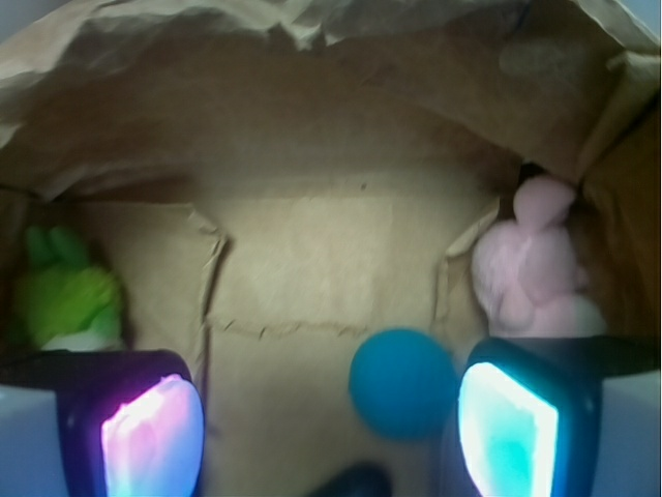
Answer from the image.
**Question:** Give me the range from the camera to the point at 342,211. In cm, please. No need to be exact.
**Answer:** 17

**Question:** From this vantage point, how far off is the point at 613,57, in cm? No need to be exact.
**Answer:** 6

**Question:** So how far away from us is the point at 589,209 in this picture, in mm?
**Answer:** 115

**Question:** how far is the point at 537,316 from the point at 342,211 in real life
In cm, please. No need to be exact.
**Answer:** 9

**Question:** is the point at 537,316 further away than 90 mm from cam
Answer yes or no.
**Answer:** yes

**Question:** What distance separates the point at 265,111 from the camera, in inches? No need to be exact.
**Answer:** 6

